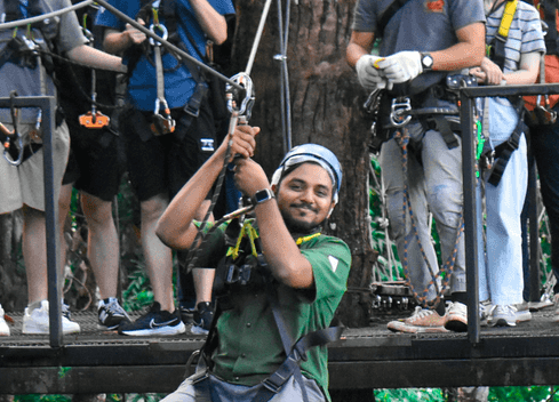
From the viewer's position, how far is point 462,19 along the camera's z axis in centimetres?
942

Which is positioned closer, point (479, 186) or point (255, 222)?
point (255, 222)

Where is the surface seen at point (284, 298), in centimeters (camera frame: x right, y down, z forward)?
(1, 31, 724)

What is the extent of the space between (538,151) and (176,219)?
3348mm

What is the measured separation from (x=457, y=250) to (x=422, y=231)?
31 cm

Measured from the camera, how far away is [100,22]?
1022 cm

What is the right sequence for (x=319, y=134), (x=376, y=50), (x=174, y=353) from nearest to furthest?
(x=174, y=353)
(x=319, y=134)
(x=376, y=50)

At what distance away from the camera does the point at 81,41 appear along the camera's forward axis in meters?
10.1

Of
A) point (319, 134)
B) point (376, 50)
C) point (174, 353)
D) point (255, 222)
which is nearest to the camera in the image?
point (255, 222)

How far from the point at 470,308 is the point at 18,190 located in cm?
233

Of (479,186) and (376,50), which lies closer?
(479,186)

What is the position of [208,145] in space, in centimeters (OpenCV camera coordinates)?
(-31, -24, 993)

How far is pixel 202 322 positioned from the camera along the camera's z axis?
9477 millimetres

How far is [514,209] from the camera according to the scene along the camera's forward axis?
31.2 ft

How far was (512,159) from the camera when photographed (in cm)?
954

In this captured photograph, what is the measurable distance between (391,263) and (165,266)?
4794mm

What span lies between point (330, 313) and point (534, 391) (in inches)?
868

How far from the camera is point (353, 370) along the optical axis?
9002mm

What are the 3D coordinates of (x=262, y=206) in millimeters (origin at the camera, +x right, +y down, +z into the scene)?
(-52, 16, 6907)

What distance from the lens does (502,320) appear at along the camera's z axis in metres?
9.29

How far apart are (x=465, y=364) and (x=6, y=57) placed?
251 cm

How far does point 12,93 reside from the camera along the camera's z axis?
8464 mm
